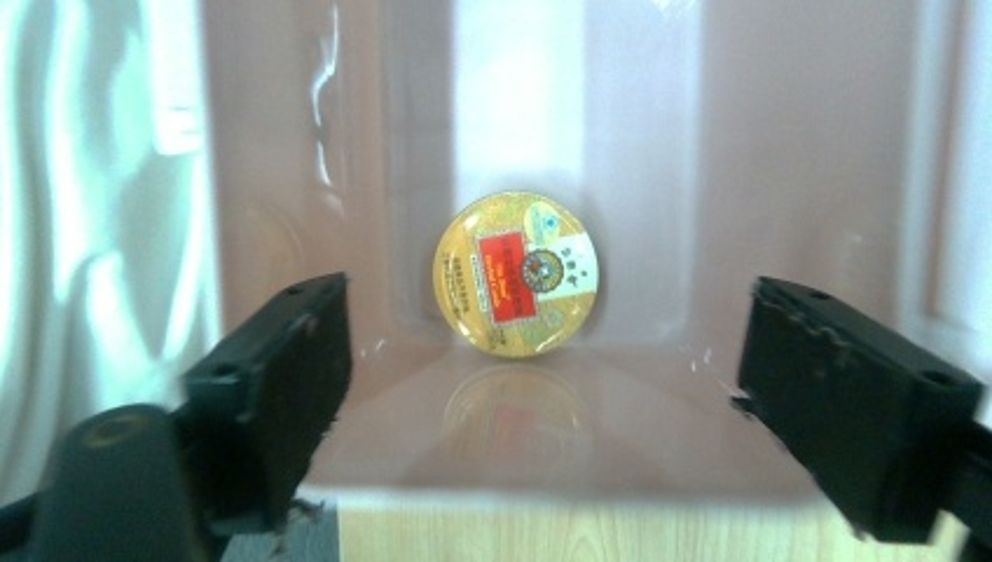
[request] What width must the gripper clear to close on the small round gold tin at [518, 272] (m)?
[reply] Maybe 0.067 m.
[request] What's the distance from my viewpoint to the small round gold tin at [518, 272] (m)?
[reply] Estimated at 0.210 m.
